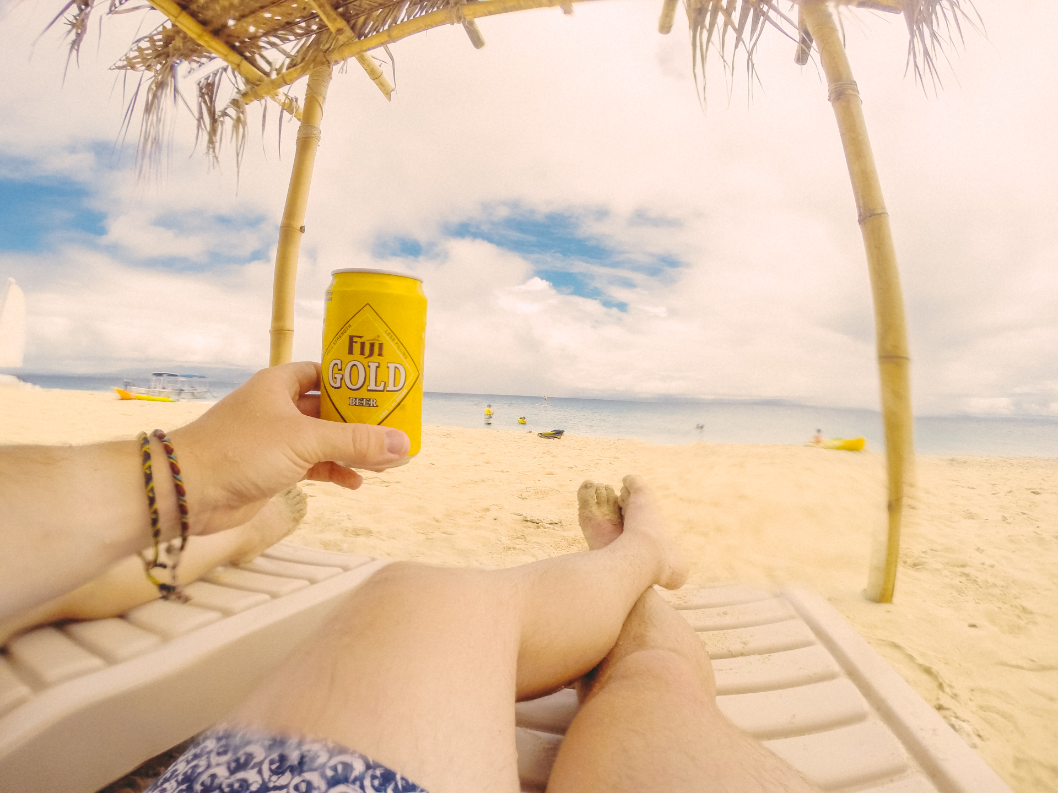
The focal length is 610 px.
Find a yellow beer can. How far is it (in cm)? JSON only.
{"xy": [374, 351], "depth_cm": 38.6}
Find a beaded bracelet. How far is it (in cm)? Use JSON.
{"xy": [156, 520], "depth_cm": 33.8}
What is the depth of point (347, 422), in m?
0.383
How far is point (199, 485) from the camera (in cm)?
34.9
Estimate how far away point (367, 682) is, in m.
0.268
